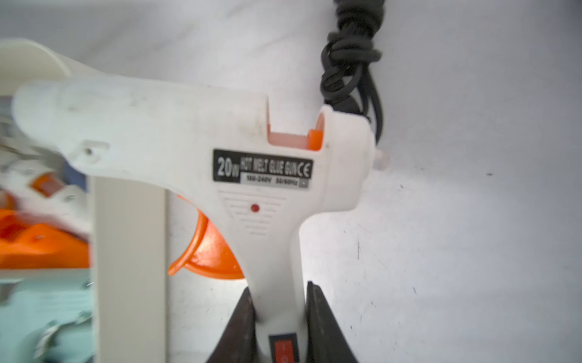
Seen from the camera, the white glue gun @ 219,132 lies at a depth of 6 cm.
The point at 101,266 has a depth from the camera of 13 cm.
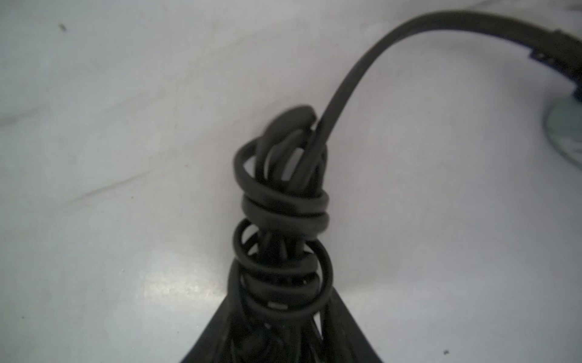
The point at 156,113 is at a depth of 8 cm.
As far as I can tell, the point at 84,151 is 8 cm from the camera.
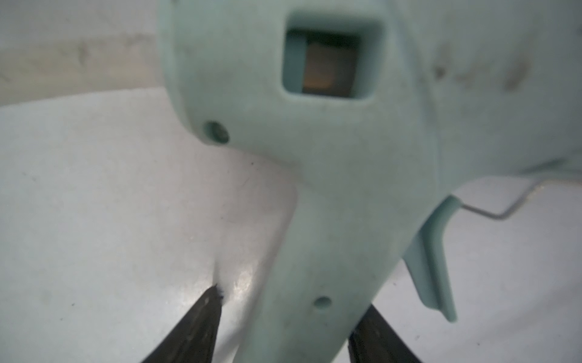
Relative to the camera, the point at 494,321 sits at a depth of 10 cm.
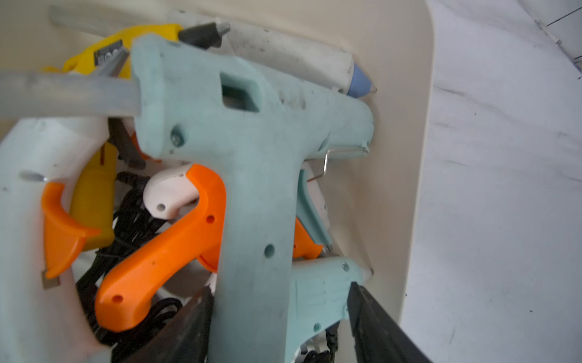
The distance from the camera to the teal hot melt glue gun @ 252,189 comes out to 9 cm.
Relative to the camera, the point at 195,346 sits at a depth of 7 cm.
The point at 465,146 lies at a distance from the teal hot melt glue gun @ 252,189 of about 26 cm.
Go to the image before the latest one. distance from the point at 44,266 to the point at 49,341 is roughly 4 cm
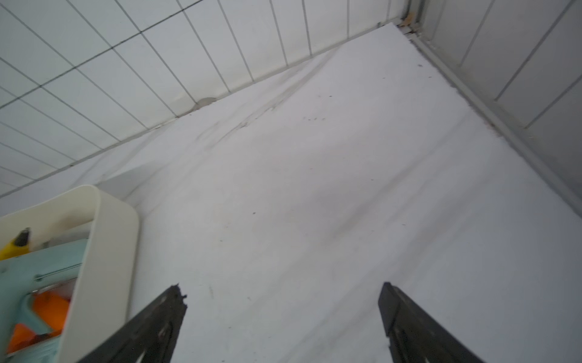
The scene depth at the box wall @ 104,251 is 27 cm.
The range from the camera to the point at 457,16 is 32 cm.
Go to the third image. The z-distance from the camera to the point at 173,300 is 9 cm.
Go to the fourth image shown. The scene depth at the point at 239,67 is 9 cm.
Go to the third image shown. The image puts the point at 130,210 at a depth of 8 cm.
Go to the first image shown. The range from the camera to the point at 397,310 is 17 cm.
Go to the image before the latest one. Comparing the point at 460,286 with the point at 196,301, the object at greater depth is the point at 460,286.
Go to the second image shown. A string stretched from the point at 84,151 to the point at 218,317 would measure 8 cm.
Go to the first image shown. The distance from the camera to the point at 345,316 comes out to 18 cm.
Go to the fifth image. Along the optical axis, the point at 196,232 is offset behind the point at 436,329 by 23 cm.
